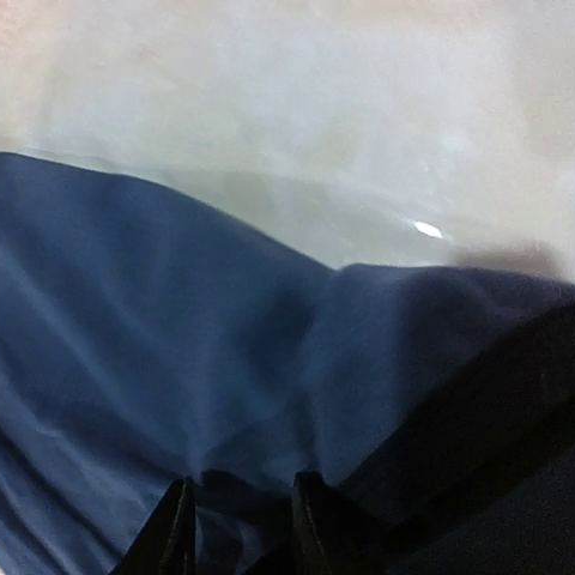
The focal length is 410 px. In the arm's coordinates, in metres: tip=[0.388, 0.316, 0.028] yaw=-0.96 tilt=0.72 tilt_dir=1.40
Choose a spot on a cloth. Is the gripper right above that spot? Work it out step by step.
Cloth: at (92, 312)
Spot straight below the gripper: (260, 483)
Offset right in the picture ~ -0.067 m
Offset up in the picture ~ 0.047 m
Picture right, in the arm's axes = (cos(yaw), sin(yaw)) = (cos(-0.96), sin(-0.96)) = (0.574, -0.819)
Picture up, in the arm's axes = (-sin(yaw), cos(yaw)) = (0.819, 0.574)
Move = offset right * picture right + offset up * picture up = -0.067 * (0.574, -0.819) + 0.047 * (0.819, 0.574) = (0.000, 0.082) m
New position = tip + move = (0.388, 0.316) + (0.000, 0.082) = (0.388, 0.398) m
Length of the move = sqrt(0.000**2 + 0.082**2) = 0.082 m
Lined up (within 0.02 m)? 0.082 >= 0.02, so no
